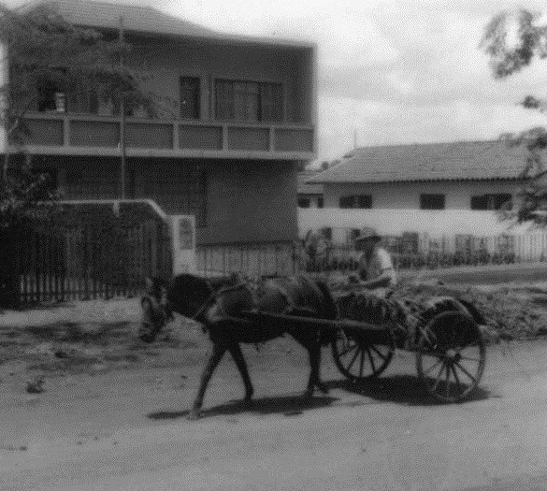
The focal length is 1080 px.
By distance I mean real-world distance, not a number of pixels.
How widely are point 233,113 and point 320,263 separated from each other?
22.8 ft

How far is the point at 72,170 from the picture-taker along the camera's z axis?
2919 cm

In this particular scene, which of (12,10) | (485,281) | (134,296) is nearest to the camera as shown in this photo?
(12,10)

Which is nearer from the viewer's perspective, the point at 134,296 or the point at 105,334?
the point at 105,334

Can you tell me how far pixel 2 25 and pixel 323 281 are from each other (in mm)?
6331

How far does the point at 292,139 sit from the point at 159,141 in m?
4.35

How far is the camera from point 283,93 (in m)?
33.2

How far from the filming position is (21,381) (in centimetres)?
1305

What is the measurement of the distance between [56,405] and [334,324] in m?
3.08

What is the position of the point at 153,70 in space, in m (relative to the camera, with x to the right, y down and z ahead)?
(-3.37, -4.92, 30.50)

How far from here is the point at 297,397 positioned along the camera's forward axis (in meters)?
11.8

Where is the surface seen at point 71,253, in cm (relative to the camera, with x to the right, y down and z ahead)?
(-376, 16, 2009)

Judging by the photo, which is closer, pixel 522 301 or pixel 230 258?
pixel 522 301

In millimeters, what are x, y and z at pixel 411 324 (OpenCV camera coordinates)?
(1418, 815, 11112)

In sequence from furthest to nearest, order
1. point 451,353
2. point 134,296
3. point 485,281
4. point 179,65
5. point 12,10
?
point 179,65
point 485,281
point 134,296
point 12,10
point 451,353

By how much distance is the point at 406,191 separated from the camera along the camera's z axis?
45.8 m

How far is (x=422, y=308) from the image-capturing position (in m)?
11.3

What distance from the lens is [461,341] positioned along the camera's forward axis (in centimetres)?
1165

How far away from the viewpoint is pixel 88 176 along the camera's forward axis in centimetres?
2952

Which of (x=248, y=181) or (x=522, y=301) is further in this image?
(x=248, y=181)

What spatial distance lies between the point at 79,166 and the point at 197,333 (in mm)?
13403

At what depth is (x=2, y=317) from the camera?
1796 cm

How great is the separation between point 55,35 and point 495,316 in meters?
8.11
